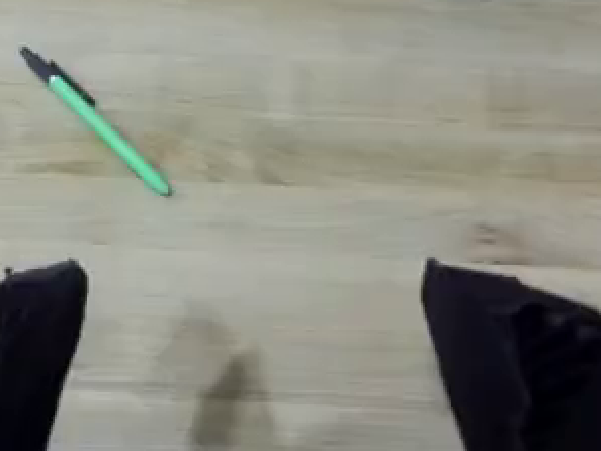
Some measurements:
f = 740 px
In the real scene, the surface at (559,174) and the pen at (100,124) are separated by 29.8 centimeters, point to point.
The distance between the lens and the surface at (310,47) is 50.9 centimeters.
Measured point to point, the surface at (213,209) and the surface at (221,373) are 10.4 centimeters apart.
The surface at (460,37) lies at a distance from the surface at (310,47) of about 10.3 centimeters.
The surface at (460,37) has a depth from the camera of 51.6 centimeters.
